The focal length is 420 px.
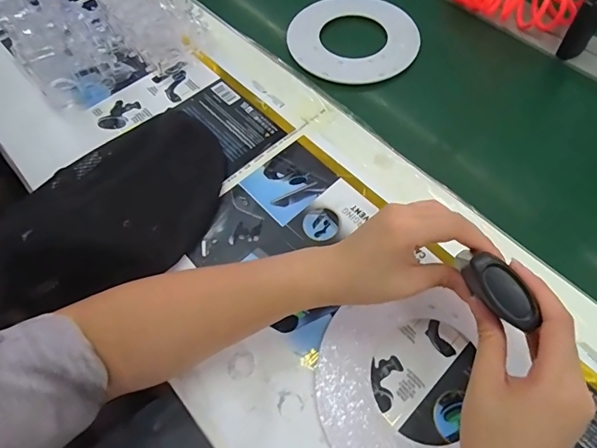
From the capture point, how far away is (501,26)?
60.2 centimetres

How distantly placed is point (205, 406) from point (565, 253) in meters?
0.591

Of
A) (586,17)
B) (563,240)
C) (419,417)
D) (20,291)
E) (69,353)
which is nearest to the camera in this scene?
(69,353)

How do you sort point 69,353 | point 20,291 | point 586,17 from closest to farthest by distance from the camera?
point 69,353 < point 20,291 < point 586,17

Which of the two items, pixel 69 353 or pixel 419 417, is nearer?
pixel 69 353

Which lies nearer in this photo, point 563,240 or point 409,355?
point 409,355

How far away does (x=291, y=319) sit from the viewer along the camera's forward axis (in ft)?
1.369

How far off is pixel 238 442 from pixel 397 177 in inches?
12.21

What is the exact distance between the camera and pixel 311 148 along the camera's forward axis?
0.517 m

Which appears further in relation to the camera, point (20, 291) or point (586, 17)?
point (586, 17)

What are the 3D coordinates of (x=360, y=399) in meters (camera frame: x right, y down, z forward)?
(0.056, 0.152, 0.380)

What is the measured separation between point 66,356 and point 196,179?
0.202 meters

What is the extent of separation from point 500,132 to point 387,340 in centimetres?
42.3

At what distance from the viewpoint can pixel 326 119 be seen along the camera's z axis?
0.534m

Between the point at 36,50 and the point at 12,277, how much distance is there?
10.64 inches

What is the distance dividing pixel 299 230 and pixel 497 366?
0.247 meters

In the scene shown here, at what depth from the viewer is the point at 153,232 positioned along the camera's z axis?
1.469 ft

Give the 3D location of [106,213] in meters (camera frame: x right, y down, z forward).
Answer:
(-0.182, -0.012, 0.425)

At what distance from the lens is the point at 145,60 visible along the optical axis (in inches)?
22.94

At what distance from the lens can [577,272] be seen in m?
0.651

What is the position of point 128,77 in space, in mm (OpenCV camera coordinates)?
(-231, -202, 587)

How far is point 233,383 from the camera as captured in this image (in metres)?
0.397

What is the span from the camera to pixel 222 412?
1.268 ft
